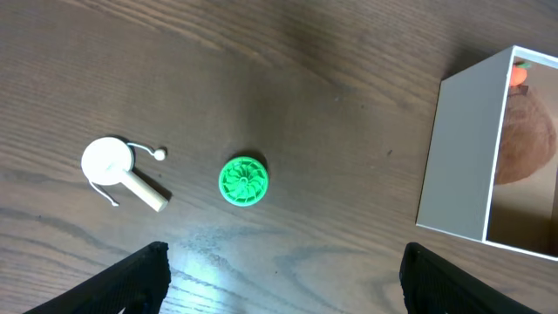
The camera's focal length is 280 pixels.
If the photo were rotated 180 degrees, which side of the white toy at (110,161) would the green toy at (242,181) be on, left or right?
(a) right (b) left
(b) left
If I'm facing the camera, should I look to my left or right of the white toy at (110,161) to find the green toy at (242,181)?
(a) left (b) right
(a) left
